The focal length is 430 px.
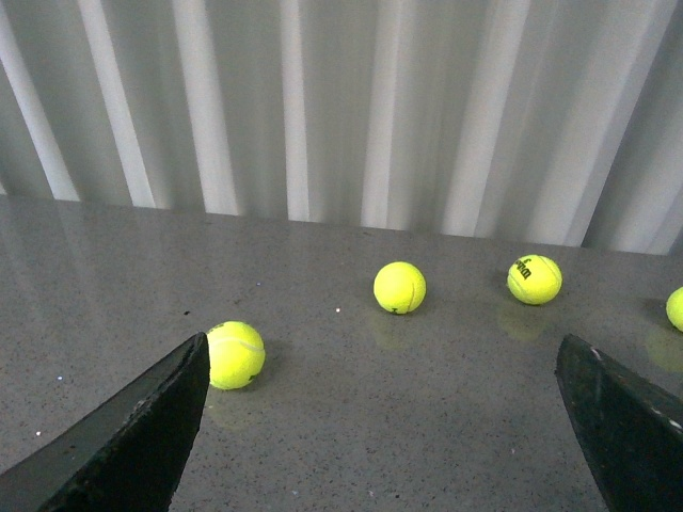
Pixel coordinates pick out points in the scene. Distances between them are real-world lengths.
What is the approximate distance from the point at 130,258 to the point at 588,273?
71.3 cm

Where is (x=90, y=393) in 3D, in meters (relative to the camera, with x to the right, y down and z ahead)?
(-0.250, 0.130, 0.421)

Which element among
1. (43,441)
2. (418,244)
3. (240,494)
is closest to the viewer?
(240,494)

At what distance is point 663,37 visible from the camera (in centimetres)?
56.8

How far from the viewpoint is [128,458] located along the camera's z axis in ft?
0.225

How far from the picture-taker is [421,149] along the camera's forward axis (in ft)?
2.231

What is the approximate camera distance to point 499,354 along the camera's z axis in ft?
1.644

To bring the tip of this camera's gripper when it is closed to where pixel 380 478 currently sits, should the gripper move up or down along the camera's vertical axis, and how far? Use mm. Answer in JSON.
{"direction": "down", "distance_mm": 162}

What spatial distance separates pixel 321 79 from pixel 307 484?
21.29 inches

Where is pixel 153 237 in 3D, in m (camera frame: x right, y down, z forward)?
(-0.309, -0.042, 0.699)

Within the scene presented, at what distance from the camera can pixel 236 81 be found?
660mm

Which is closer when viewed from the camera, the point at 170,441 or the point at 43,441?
the point at 170,441

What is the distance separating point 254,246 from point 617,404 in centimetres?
64.0

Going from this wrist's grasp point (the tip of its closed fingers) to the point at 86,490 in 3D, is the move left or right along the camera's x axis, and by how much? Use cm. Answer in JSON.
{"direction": "left", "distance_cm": 4.5}

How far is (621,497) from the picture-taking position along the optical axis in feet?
0.265

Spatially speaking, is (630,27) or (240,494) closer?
(240,494)

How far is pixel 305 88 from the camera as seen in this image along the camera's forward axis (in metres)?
0.636

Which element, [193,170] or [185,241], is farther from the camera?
[193,170]

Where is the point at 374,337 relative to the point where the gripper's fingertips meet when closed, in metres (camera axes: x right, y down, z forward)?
(0.031, 0.069, 0.413)

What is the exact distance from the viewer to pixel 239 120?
692 mm

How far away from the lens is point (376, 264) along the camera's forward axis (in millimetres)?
662

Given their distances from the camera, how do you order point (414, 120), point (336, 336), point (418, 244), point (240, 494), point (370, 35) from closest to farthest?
point (240, 494), point (336, 336), point (370, 35), point (414, 120), point (418, 244)

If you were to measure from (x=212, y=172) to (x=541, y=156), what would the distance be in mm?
549

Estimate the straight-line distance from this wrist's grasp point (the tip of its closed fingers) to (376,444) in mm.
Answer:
323

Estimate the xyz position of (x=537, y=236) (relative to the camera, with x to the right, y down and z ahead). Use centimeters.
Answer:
(34.4, -4.6, 74.3)

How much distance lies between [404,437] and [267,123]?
519mm

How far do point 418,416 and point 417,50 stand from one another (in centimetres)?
48.8
